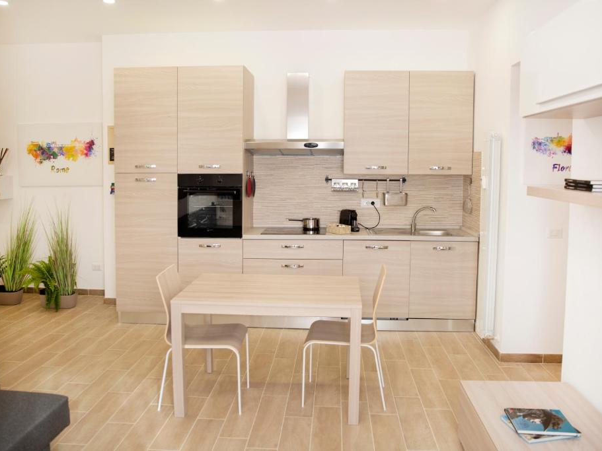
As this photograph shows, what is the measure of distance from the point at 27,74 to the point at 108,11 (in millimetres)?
1806

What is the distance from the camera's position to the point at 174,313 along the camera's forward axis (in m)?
3.07

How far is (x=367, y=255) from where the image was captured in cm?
474

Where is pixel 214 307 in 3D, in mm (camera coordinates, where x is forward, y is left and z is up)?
(3067, 506, -480)

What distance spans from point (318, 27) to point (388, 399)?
352 centimetres

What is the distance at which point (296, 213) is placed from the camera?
5374 mm

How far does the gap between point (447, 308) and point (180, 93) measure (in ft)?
10.3

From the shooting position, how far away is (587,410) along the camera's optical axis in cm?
248

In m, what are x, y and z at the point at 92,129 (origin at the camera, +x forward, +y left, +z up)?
(5.74, 2.27, 1.05)

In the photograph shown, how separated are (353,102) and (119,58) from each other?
96.6 inches

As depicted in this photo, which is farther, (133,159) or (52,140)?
(52,140)

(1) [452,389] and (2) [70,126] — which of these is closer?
(1) [452,389]

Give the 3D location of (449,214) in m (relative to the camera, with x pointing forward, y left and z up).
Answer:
(5.26, -1.51, 0.11)

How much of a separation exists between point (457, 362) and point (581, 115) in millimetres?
2248

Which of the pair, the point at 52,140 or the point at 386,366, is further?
the point at 52,140

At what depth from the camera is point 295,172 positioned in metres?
5.35

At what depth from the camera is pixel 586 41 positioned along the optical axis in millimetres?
1978

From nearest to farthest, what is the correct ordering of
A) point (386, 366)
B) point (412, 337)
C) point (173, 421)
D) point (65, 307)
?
point (173, 421) < point (386, 366) < point (412, 337) < point (65, 307)

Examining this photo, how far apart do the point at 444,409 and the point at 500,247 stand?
4.79 feet

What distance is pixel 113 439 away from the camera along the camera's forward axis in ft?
9.45

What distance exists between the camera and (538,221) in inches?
155

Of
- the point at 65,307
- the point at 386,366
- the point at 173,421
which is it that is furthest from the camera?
the point at 65,307

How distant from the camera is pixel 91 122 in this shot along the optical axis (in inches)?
226
